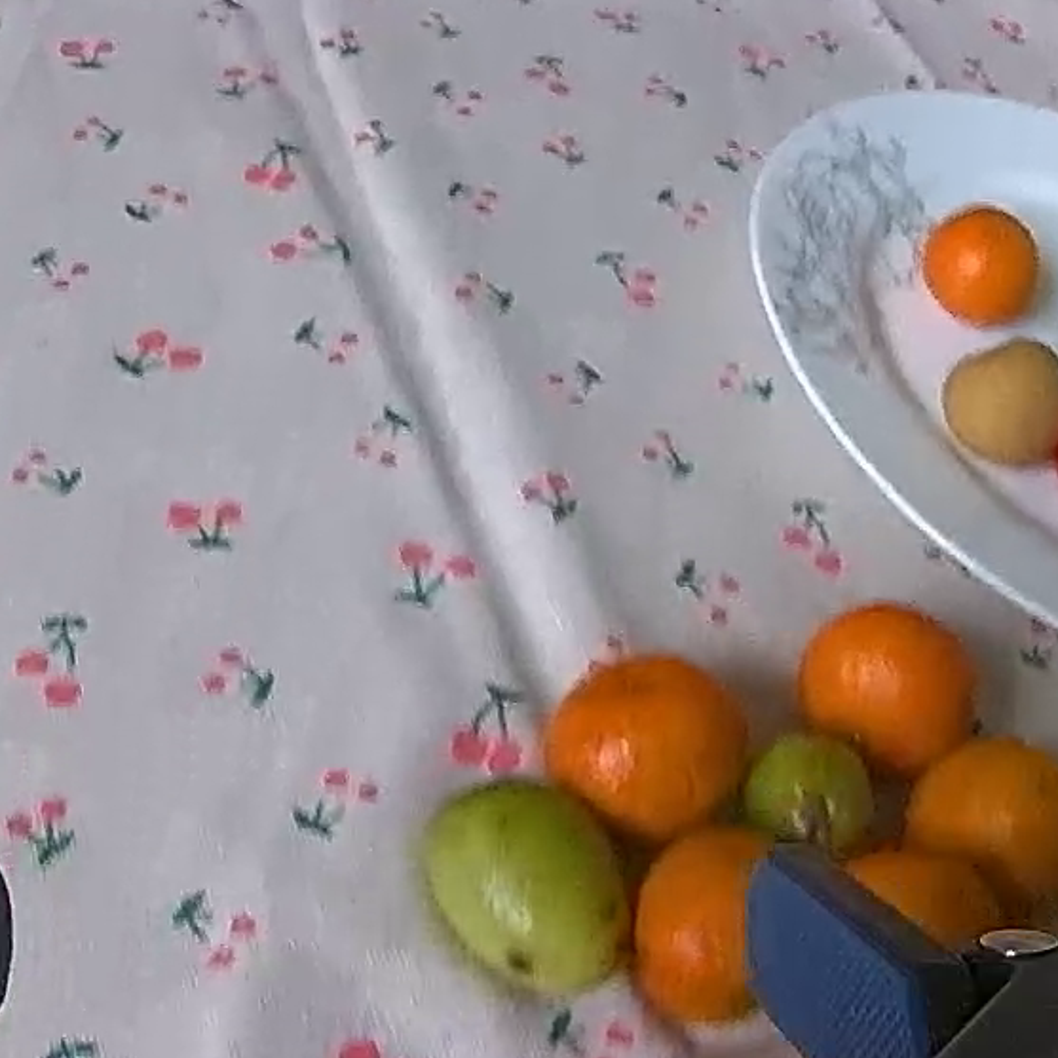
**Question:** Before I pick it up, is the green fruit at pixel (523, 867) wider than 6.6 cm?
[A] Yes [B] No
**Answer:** [B]

